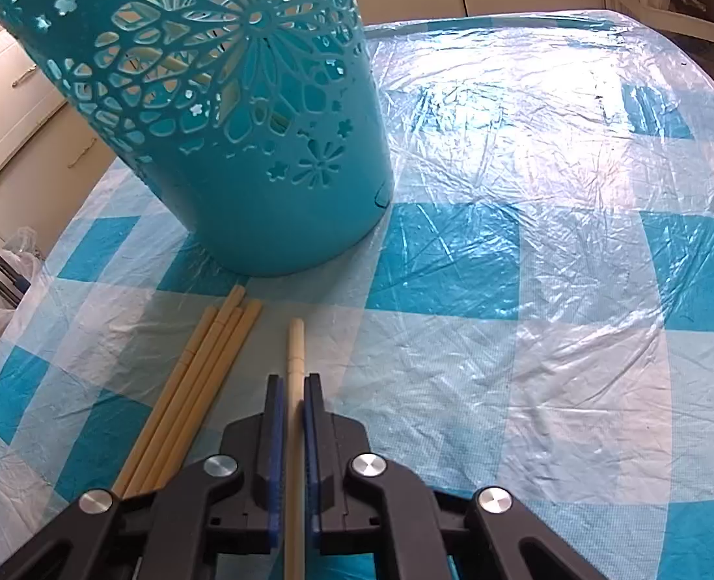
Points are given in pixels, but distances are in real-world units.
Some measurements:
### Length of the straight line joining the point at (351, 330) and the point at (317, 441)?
5.9 centimetres

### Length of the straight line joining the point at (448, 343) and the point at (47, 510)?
18.3 centimetres

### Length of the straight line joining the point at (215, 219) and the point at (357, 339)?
6.7 centimetres

